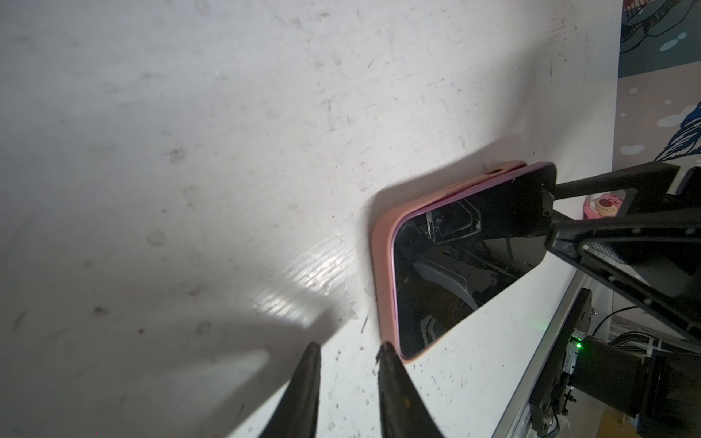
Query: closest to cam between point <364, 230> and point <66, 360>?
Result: That's point <66, 360>.
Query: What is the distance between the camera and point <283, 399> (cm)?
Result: The depth is 6.7 cm.
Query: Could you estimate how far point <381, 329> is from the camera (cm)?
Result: Looks like 12.1 cm.
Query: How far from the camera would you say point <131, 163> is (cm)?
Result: 6.0 cm or so.
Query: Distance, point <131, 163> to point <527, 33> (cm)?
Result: Somewhere around 23.3 cm.
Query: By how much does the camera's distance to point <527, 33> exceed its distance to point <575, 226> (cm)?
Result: My estimate is 4.3 cm.
